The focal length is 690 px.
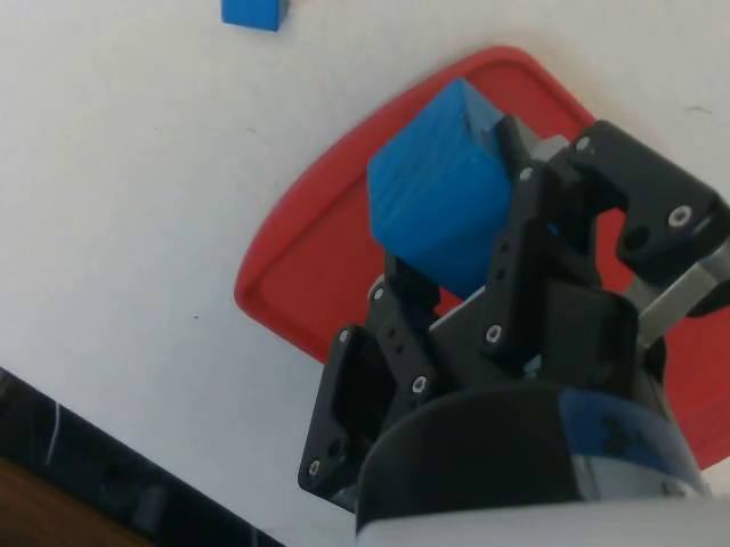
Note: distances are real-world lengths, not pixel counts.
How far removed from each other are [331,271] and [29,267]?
0.217m

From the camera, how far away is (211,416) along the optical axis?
1.949 feet

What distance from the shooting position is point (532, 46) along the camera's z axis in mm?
368

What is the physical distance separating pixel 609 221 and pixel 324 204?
17.8 cm

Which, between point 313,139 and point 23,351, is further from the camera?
point 23,351

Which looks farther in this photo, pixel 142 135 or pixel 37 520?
pixel 37 520

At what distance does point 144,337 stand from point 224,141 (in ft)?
0.633

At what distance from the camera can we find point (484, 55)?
355 mm

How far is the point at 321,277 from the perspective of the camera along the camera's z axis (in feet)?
1.569

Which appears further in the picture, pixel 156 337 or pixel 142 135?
pixel 156 337

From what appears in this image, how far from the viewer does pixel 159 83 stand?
398mm

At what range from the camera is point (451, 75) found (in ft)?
1.173

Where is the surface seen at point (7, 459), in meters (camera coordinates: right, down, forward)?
(-0.379, 0.183, 0.736)

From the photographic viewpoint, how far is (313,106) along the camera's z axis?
1.309ft

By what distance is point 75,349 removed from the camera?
1.808 feet

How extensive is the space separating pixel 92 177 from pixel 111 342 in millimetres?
153

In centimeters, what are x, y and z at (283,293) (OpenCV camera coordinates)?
(-5.9, 0.5, 49.0)

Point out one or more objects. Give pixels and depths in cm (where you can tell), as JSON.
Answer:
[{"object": "red tray", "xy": [309, 292], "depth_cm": 48.8}, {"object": "large blue block", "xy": [439, 189]}]
